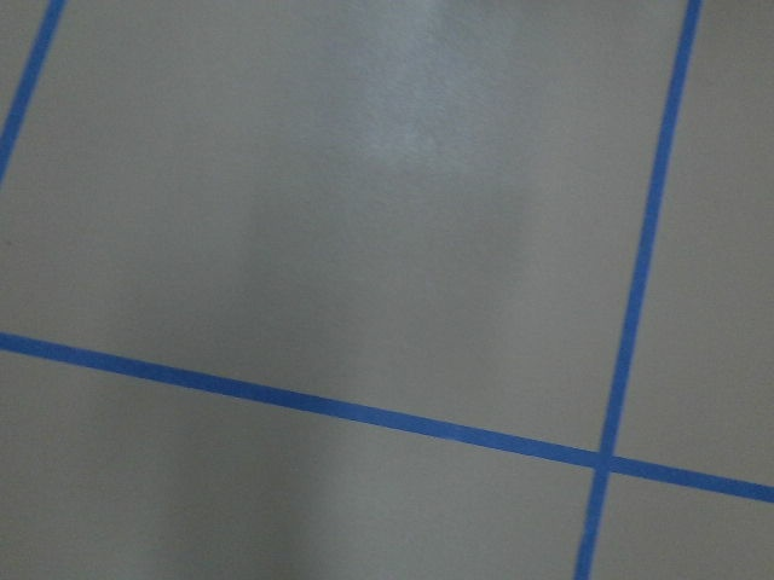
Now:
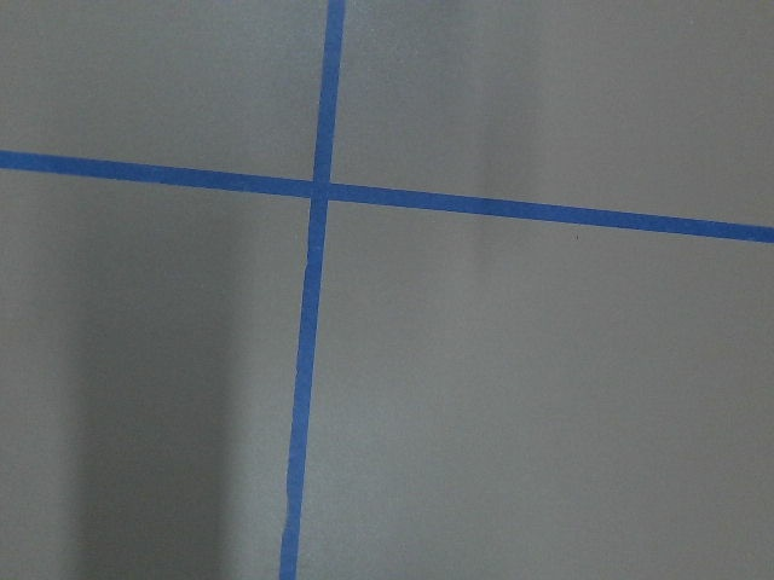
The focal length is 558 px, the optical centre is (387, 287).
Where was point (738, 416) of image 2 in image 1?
out of view
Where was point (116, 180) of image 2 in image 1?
[439, 441]
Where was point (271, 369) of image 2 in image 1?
out of view
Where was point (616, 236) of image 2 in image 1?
out of view
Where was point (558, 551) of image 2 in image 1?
out of view
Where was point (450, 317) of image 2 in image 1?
out of view
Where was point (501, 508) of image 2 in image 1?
out of view
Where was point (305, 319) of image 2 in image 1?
out of view
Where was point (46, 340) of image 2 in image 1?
out of view
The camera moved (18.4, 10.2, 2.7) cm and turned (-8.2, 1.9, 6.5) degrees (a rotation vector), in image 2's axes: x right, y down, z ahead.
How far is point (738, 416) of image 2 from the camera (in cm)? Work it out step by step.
Same point in image 1: out of view, so can't triangulate
Estimated depth ≈ 36.5 cm
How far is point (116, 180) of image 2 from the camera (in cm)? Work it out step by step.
Same point in image 1: (439, 441)
Lens distortion: small
Without the rotation = (439, 441) rotated by (8.2, -1.9, -6.5) degrees = (431, 352)
Disparity in x = 431 - 116 = 315 px
Pixels from centre = 431 - 387 = 44 px
Depth = (focal length * move right - pixels from centre * move ahead) / disparity = (558 * 18.4 - 44 * 2.7) / 315 = (10267.2 - 118.8) / 315 = 10148.4 / 315 = 32.2 cm
